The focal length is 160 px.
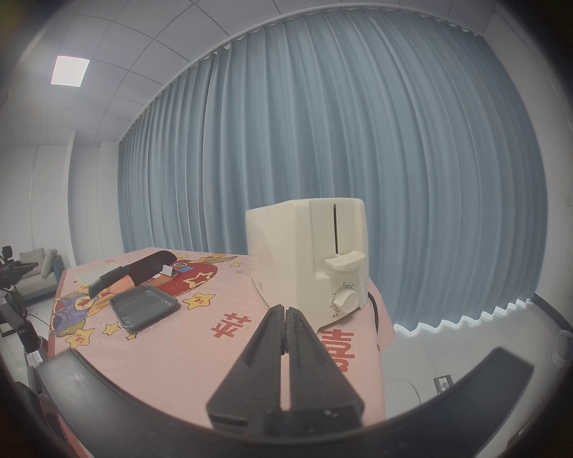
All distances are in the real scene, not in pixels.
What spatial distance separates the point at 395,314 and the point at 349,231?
3.725 feet

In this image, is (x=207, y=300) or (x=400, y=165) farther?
(x=400, y=165)

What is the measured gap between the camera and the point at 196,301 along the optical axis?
0.25 meters

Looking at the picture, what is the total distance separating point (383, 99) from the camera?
1.952 ft

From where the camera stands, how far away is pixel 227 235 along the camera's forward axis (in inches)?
44.56

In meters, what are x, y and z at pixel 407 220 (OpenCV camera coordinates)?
(0.690, -0.049, 0.747)

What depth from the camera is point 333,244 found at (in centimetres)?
17.2

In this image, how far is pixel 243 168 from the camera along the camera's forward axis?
100.6 cm

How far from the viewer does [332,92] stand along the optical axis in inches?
27.93

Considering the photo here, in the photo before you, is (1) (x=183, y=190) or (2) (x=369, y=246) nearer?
(2) (x=369, y=246)

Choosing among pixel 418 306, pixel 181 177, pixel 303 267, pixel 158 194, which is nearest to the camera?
pixel 303 267

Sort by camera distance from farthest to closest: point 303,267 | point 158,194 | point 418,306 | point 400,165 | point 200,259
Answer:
1. point 158,194
2. point 418,306
3. point 400,165
4. point 200,259
5. point 303,267

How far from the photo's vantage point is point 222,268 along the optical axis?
427mm

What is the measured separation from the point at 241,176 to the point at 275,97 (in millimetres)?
611

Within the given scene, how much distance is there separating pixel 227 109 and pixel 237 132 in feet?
0.82

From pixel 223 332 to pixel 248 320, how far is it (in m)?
0.04

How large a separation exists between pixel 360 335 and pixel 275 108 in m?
1.20

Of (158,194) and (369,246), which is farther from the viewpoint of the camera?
(158,194)

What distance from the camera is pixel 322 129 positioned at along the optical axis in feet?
2.58

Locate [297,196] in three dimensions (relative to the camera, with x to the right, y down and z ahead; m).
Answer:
(0.065, -0.189, 0.884)

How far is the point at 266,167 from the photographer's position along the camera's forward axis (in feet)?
3.11

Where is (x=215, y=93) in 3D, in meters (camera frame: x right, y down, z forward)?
(-0.631, -1.212, 1.030)

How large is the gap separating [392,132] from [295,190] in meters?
0.62
